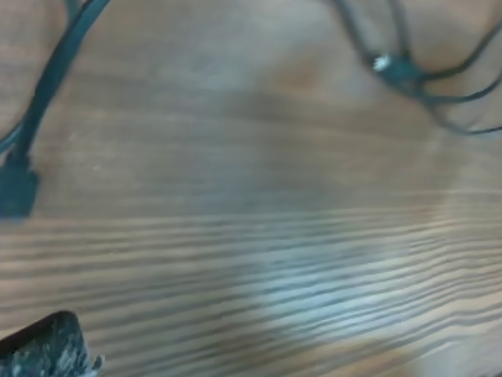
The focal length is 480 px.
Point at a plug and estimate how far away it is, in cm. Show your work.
Pixel: (12, 181)
Opposite edges: (8, 220), (14, 161)
Size in the image = √((14 - 8)² + (220 - 161)²) = 59 px
Actual size ≈ 2.2 cm
Depth = focal length · actual size / size in the image = 480 · 2.2 / 59 = 17.9 cm
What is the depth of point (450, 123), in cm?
34.6
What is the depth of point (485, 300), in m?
0.457
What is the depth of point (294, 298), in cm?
28.3
